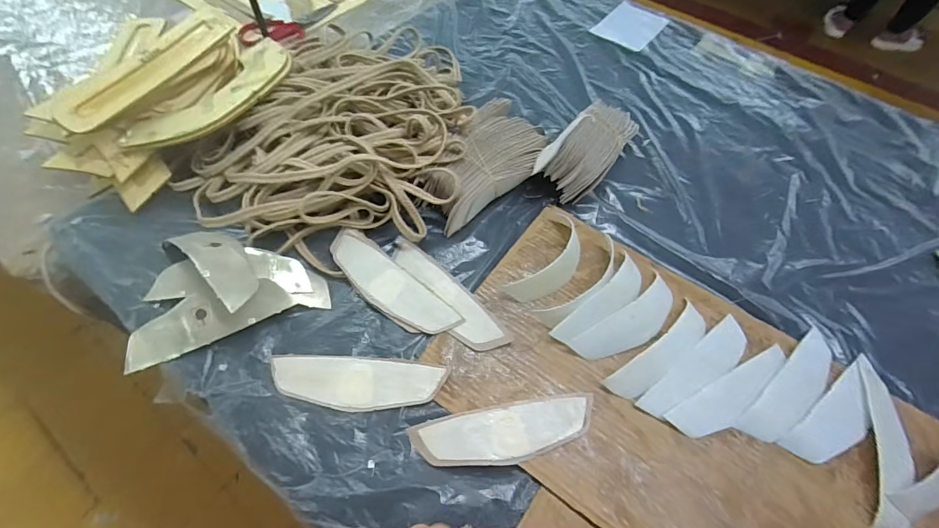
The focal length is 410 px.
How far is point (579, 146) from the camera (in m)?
0.514
